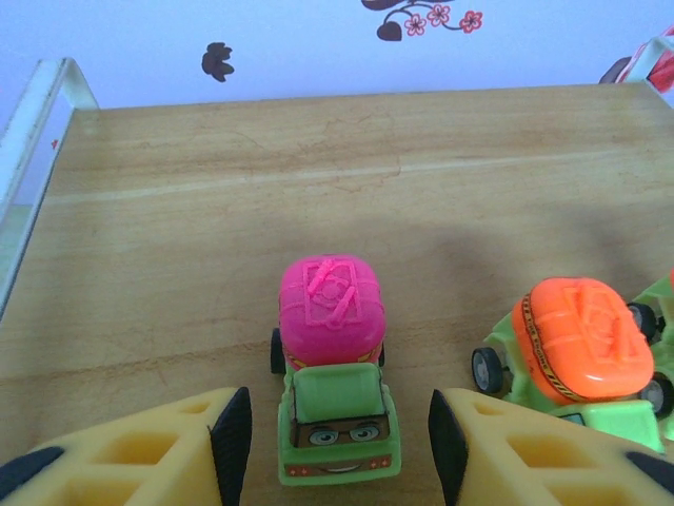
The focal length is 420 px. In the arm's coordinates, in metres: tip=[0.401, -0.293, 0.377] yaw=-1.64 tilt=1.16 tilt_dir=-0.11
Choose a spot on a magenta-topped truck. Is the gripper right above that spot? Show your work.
Magenta-topped truck: at (332, 370)
Where the gripper would land: (341, 382)
Gap right in the image ≈ -0.002 m
Gap up in the image ≈ 0.001 m
Image right, in the arm's axes = (cos(yaw), sin(yaw)) = (cos(-1.64), sin(-1.64)) = (-0.069, -0.998)
Image up, in the arm's axes = (-sin(yaw), cos(yaw)) = (0.998, -0.069)
Move = gap right × image right + gap up × image up = -0.002 × (-0.069, -0.998) + 0.001 × (0.998, -0.069) = (0.001, 0.002) m
Target = tip + move = (0.401, -0.293) + (0.001, 0.002) = (0.402, -0.291) m
Distance to move = √(0.001² + 0.002²) = 0.002 m
Lined up (within 0.02 m)? 0.002 < 0.02, so yes
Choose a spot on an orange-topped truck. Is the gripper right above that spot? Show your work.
Orange-topped truck: at (575, 344)
Where the gripper would land: (341, 382)
Gap right in the image ≈ 0.052 m
Gap up in the image ≈ 0.007 m
Image right, in the arm's axes = (cos(yaw), sin(yaw)) = (cos(-1.64), sin(-1.64)) = (-0.069, -0.998)
Image up, in the arm's axes = (-sin(yaw), cos(yaw)) = (0.998, -0.069)
Move = gap right × image right + gap up × image up = 0.052 × (-0.069, -0.998) + 0.007 × (0.998, -0.069) = (0.003, -0.052) m
Target = tip + move = (0.401, -0.293) + (0.003, -0.052) = (0.404, -0.345) m
Distance to move = √(0.003² + (-0.052)²) = 0.052 m
Lined up (within 0.02 m)? 0.052 ≥ 0.02, so no
